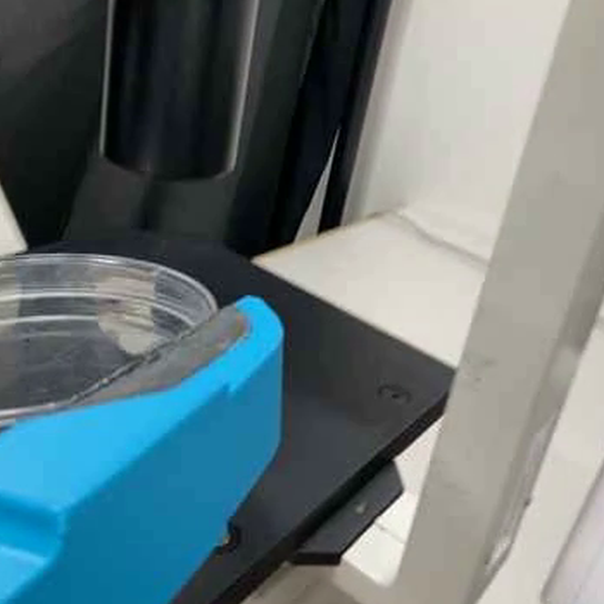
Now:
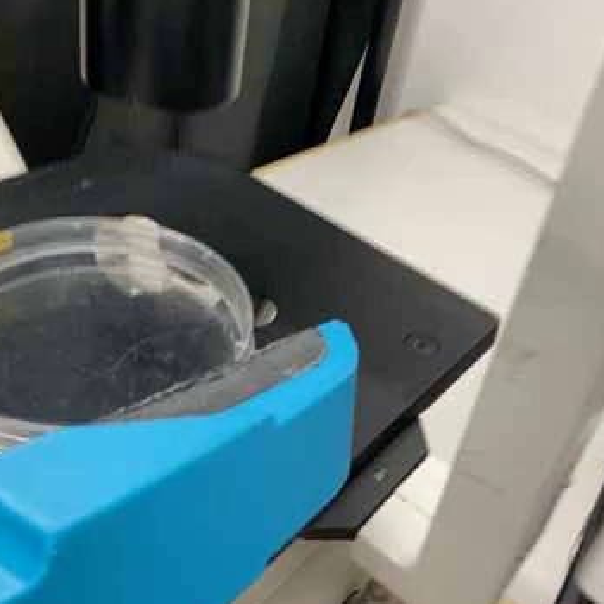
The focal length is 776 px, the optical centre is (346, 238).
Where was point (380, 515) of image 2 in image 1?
[362, 541]
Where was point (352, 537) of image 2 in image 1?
[337, 561]
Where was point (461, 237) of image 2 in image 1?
[426, 326]
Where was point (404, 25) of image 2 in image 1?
[367, 132]
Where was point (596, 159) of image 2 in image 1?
[530, 194]
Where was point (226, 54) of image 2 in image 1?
[224, 131]
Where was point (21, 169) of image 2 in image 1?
[22, 248]
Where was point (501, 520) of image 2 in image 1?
[469, 521]
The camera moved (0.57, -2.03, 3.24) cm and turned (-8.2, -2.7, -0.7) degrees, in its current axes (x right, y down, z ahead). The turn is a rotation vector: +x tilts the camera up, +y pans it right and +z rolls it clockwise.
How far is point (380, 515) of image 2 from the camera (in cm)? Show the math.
Same point in image 1: (362, 541)
Lens distortion: small
With the camera's turn undone = (362, 541) rotated by (8.2, 2.7, 0.7) degrees = (394, 420)
Shift in y = 420 - 515 = -95 px
Pixels from centre = 420 - 238 = 182 px
Depth = (focal length * move down - pixels from centre * move ahead) / shift = (776 * (-2.03) - 182 * 3.24) / (-95) = (-1575.28 - 589.68) / (-95) = -2164.96 / (-95) = 22.8 cm
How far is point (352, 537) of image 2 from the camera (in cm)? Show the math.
Same point in image 1: (337, 561)
Lens distortion: small
With the camera's turn undone = (337, 561) rotated by (8.2, 2.7, 0.7) degrees = (370, 437)
Shift in y = 437 - 537 = -100 px
Pixels from centre = 437 - 238 = 199 px
Depth = (focal length * move down - pixels from centre * move ahead) / shift = (776 * (-2.03) - 199 * 3.24) / (-100) = (-1575.28 - 644.76) / (-100) = -2220.04 / (-100) = 22.2 cm
